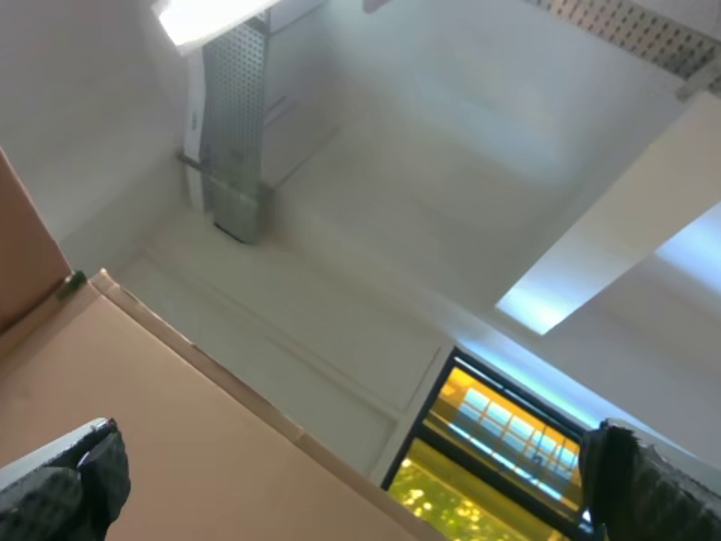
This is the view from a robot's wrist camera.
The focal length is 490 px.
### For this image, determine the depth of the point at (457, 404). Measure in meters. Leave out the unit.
2.880

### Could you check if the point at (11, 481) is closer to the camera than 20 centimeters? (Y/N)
Y

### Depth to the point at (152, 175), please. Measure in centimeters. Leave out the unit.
270.4

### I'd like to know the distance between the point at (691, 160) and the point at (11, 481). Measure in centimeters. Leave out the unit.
177.0

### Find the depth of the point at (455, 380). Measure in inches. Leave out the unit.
115.5

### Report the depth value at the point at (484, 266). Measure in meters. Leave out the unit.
2.713

